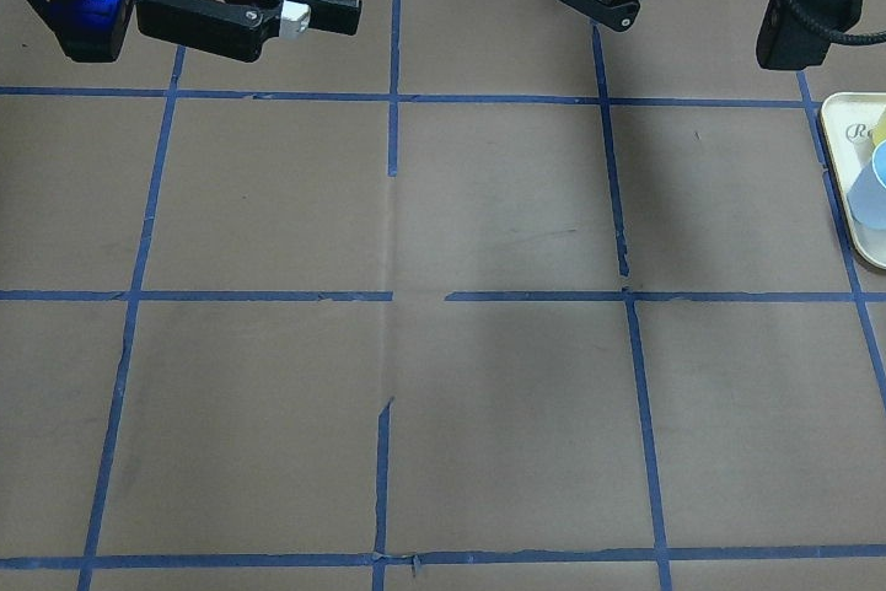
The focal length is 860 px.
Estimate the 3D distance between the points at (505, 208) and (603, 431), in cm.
24.5
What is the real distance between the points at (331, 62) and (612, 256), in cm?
38.9
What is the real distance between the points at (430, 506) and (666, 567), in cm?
21.0
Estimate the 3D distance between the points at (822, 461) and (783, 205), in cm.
26.8
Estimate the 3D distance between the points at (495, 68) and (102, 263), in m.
0.47
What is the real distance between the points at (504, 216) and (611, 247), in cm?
11.6
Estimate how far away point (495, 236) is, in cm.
89.0
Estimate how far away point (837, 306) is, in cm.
86.8
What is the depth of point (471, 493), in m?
0.76
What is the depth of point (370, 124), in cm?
94.9
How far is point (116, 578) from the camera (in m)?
0.71
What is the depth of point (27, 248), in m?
0.86
